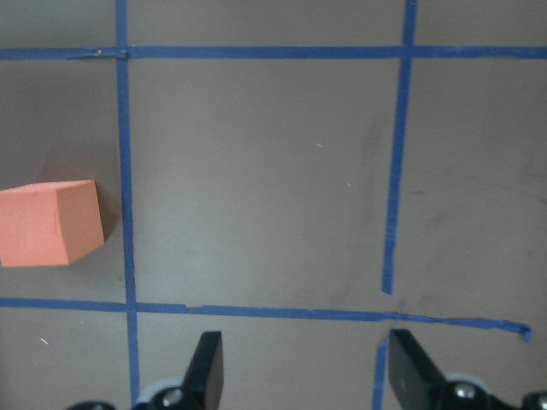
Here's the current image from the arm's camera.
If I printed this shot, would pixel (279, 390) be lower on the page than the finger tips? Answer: yes
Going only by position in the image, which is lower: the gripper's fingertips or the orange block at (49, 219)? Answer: the gripper's fingertips
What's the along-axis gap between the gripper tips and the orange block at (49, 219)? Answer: 0.155 m
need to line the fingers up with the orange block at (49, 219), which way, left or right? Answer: left
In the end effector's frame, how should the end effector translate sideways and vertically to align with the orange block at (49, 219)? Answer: left 0.191 m, up 0.031 m
